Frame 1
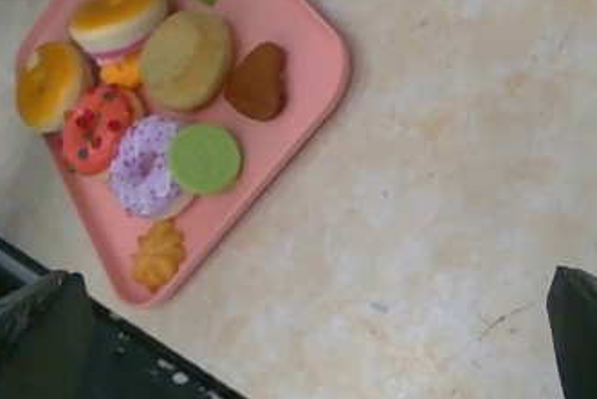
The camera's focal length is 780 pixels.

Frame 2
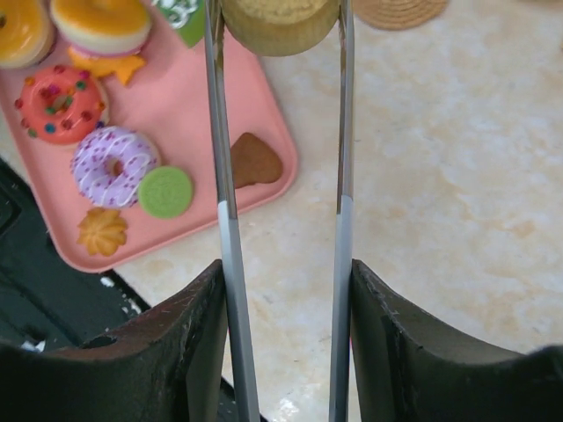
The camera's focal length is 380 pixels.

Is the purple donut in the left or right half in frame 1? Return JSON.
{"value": "left"}
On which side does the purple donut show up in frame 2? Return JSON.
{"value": "left"}
